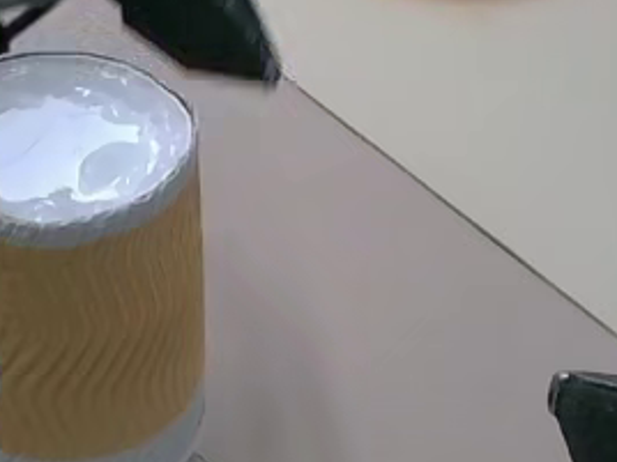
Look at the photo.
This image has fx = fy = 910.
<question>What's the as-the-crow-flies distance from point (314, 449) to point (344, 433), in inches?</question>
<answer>0.6 in</answer>
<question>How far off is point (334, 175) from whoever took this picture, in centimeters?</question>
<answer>44.7 cm</answer>
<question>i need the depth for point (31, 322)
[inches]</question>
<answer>6.7 in</answer>
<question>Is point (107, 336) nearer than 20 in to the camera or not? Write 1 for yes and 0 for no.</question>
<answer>1</answer>
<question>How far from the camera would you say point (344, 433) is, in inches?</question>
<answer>13.3 in</answer>
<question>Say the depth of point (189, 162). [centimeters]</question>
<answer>17.9 cm</answer>
